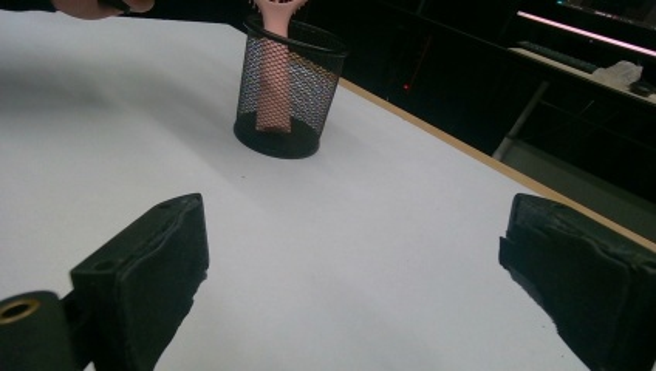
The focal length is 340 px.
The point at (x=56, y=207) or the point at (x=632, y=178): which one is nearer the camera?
the point at (x=56, y=207)
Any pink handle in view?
yep
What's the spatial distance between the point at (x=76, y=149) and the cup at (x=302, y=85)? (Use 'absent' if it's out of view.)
about 16.6 cm
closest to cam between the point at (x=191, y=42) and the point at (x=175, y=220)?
the point at (x=175, y=220)
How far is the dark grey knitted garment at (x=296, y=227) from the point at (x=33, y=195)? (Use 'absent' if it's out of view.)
absent
